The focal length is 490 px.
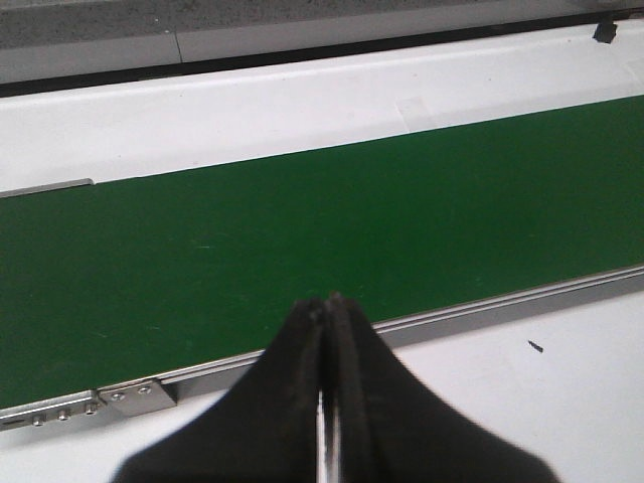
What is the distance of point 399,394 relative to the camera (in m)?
0.08

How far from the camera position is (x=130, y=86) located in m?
0.50

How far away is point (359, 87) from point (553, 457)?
0.37 metres

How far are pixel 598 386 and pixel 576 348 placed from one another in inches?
1.19

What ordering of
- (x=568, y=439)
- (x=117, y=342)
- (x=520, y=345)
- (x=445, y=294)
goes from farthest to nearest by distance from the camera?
1. (x=520, y=345)
2. (x=568, y=439)
3. (x=445, y=294)
4. (x=117, y=342)

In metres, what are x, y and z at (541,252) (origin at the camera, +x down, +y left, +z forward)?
(0.023, -0.155, 0.352)

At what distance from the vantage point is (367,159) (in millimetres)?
387

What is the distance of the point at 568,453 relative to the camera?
348mm

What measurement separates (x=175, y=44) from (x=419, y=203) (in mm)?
297

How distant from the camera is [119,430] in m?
0.34

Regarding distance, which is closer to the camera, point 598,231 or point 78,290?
point 78,290

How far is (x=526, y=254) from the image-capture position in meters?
0.35

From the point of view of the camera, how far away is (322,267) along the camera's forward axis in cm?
33.7

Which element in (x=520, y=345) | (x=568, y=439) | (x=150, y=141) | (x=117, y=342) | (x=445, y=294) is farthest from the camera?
(x=150, y=141)

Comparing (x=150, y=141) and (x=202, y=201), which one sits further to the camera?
(x=150, y=141)

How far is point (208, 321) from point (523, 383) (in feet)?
0.78

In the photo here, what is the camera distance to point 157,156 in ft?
1.51

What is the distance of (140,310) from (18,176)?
0.22 m

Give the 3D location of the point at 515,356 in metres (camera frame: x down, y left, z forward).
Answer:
(0.106, -0.148, 0.382)

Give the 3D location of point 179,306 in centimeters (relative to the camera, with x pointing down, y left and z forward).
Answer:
(5.6, 9.2, 31.7)

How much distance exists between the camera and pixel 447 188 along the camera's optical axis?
377 mm

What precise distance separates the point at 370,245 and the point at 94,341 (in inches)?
7.38

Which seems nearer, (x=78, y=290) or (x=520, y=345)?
(x=78, y=290)
